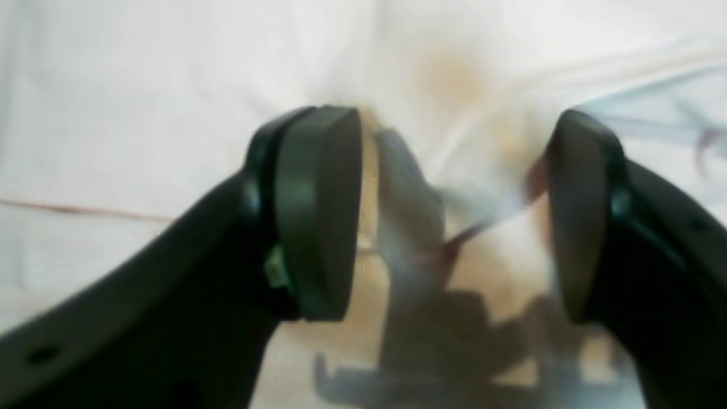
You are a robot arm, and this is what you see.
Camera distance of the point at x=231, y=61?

7.4 inches

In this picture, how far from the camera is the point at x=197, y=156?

7.8 inches

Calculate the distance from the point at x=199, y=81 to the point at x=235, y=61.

0.7 inches

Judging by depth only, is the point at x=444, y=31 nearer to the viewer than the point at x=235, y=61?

Yep

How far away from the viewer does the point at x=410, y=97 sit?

6.3 inches

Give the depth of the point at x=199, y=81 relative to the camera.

7.6 inches

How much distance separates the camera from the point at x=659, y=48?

5.1 inches

